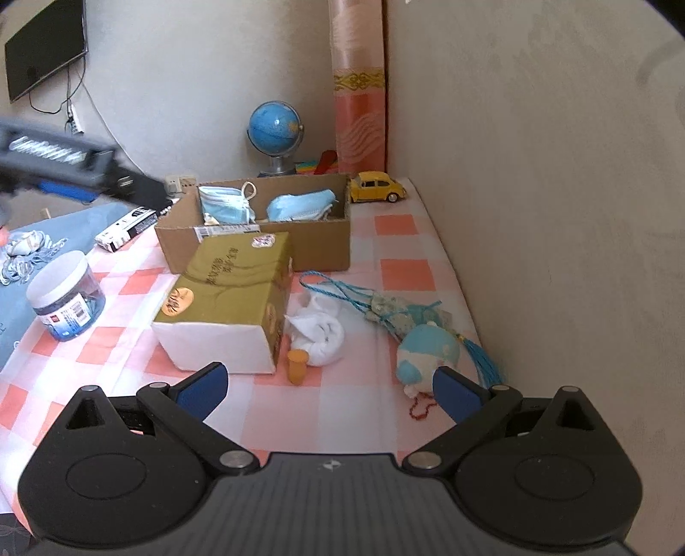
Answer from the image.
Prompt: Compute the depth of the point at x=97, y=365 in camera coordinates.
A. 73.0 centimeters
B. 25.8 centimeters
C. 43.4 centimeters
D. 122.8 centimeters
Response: B

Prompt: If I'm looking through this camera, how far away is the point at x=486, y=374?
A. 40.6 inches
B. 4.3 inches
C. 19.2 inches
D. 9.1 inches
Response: D

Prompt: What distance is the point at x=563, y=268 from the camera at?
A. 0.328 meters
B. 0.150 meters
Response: B

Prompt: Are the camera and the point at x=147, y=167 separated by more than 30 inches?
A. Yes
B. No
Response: A

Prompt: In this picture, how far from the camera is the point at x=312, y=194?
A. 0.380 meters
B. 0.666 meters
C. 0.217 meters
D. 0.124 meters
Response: A

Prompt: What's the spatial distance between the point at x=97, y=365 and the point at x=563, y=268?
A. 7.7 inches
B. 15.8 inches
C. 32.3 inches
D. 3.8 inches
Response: B

